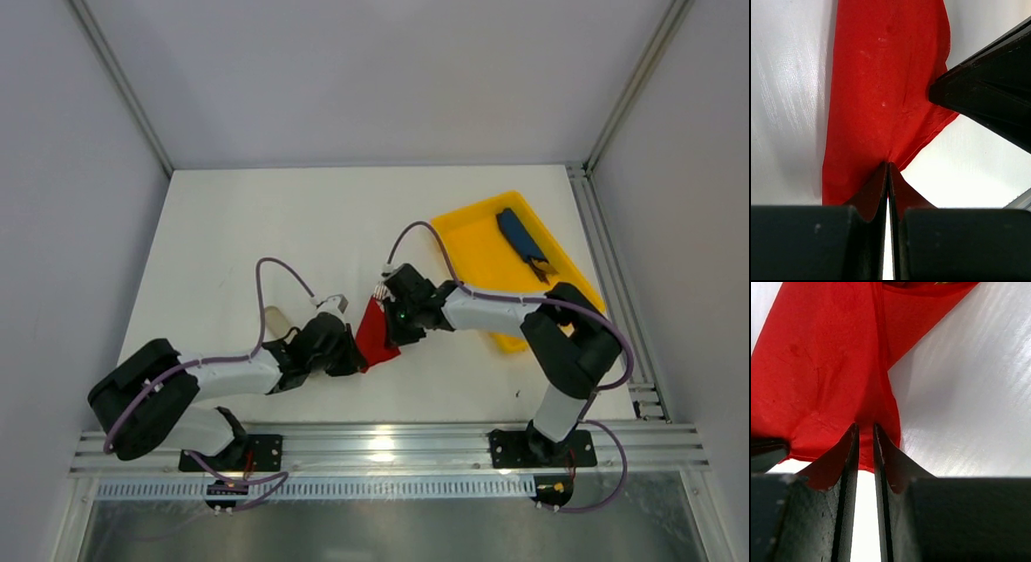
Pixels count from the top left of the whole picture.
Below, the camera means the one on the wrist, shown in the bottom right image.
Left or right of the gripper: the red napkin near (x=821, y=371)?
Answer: Left.
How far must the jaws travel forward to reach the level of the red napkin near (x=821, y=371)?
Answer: 1.2 cm.
